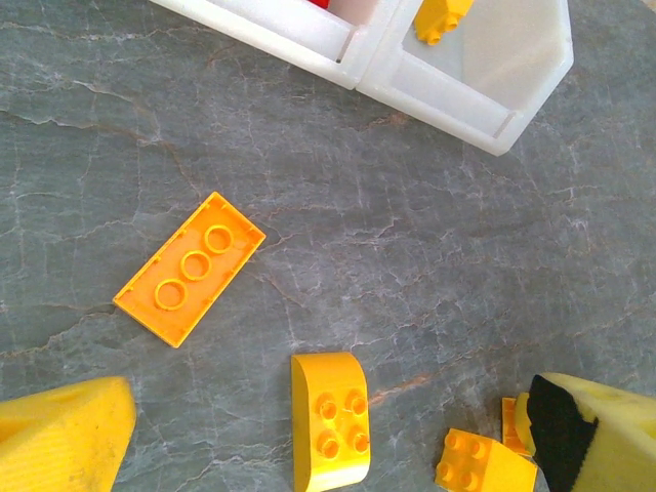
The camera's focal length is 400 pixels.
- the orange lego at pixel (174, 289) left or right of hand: left
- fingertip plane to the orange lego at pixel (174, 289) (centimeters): 7.5
